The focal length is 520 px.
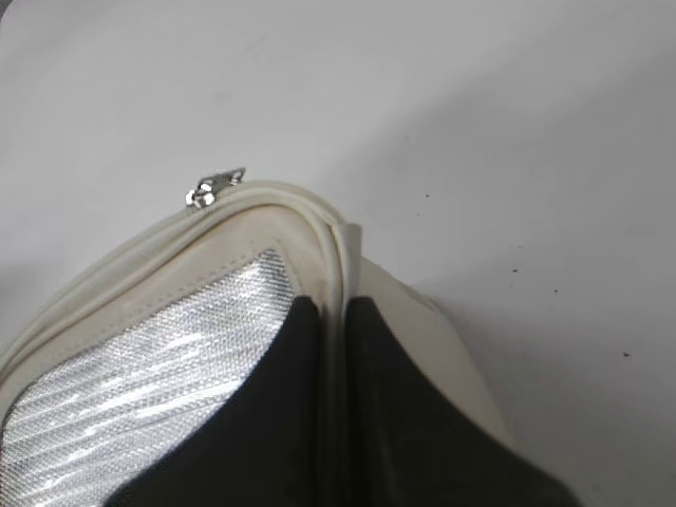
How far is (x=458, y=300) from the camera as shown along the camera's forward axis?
0.844 feet

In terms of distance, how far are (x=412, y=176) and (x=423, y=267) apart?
5.4 cm

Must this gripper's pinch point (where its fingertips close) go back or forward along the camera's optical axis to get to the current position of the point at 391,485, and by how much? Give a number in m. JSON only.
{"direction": "back", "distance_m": 0.064}

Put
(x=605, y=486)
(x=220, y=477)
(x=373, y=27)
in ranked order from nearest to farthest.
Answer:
(x=220, y=477), (x=605, y=486), (x=373, y=27)

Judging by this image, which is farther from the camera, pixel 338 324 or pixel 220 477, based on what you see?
pixel 338 324

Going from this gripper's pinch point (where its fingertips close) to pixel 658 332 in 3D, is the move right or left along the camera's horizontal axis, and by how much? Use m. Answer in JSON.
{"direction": "right", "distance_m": 0.132}

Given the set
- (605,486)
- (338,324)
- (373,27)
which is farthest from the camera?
(373,27)

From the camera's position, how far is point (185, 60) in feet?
1.357

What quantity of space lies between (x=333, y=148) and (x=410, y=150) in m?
0.052

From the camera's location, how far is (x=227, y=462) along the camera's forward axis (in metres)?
0.063

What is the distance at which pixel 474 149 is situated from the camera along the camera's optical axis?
11.02 inches

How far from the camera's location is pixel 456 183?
278 mm

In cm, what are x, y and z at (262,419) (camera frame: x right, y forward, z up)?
(-1.1, 7.3, -2.6)

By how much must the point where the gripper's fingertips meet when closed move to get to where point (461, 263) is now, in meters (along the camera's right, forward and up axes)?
(0.062, 0.142, 0.011)

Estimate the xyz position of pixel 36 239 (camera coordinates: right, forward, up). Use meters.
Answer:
(-0.246, 0.423, -0.004)

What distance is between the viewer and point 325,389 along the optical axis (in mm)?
100

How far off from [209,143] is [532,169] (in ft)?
0.736

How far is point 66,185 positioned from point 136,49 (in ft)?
0.429

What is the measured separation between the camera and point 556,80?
27.2 cm

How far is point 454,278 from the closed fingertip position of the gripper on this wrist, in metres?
0.152

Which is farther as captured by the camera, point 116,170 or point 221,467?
point 116,170

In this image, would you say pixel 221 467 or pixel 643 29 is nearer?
pixel 221 467

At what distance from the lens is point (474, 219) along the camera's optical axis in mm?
267

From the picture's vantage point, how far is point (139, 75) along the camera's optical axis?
1.430 feet

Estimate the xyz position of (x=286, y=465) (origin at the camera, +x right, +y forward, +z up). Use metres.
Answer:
(-0.006, 0.062, -0.028)

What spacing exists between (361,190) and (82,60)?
0.335 m

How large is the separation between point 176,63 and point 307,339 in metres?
0.377
